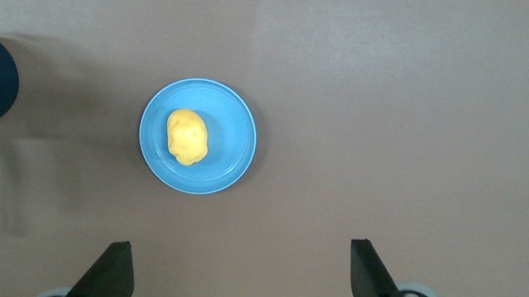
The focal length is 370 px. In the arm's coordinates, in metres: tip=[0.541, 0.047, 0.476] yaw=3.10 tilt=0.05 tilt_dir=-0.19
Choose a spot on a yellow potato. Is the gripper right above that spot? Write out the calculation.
Yellow potato: pixel (188, 135)
Going straight down, the gripper lands at: (271, 116)
Error right in the image ≈ -0.129 m
Error up in the image ≈ -0.021 m
Image right, in the arm's axes = (cos(yaw), sin(yaw)) = (cos(3.10), sin(3.10)) = (-0.999, 0.042)
Image up, in the arm's axes = (-sin(yaw), cos(yaw)) = (-0.042, -0.999)
Move = error right * image right + error up * image up = -0.129 * (-0.999, 0.042) + (-0.021) * (-0.042, -0.999) = (0.130, 0.016) m
Goal = tip + move = (0.541, 0.047) + (0.130, 0.016) = (0.671, 0.063) m
Distance to move = sqrt(0.130^2 + 0.016^2) = 0.131 m
Lined up (within 0.02 m)? 0.131 >= 0.02, so no
